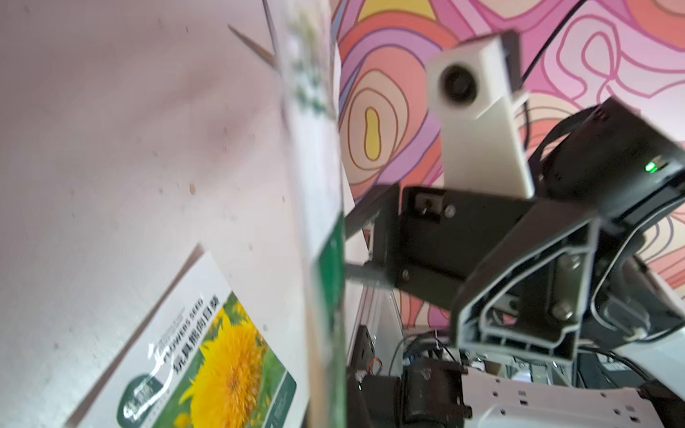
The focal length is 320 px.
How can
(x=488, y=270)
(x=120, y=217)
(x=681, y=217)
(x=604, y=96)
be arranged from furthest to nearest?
(x=681, y=217)
(x=604, y=96)
(x=120, y=217)
(x=488, y=270)

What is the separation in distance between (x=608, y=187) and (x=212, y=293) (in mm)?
280

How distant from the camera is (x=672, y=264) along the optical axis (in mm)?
589

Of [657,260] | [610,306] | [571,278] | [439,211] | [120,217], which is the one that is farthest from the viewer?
[657,260]

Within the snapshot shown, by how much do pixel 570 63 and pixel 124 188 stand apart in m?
0.56

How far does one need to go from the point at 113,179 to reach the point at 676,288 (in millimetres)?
866

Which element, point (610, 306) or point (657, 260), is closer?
point (610, 306)

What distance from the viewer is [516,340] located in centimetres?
14.7

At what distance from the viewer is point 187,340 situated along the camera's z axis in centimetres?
21.1

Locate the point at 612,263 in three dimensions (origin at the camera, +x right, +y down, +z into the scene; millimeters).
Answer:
(192, 33, 236)

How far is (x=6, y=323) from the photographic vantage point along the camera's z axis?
128 millimetres

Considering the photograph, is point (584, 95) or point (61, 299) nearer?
point (61, 299)

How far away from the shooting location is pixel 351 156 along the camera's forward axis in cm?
61.8

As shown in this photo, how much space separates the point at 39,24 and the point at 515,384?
1.728 ft

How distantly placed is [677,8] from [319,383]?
60.3 centimetres

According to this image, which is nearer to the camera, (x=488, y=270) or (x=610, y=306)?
(x=488, y=270)

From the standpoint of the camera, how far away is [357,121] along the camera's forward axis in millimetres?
580

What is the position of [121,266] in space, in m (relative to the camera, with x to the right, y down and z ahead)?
(-0.124, 0.027, 0.175)

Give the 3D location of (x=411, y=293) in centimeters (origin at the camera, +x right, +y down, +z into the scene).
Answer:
(4.5, 4.9, 21.7)

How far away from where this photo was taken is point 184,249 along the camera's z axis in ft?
0.71

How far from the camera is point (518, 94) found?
0.567 ft

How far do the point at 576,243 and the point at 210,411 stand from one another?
240 millimetres

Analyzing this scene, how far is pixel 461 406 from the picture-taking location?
1.281 ft
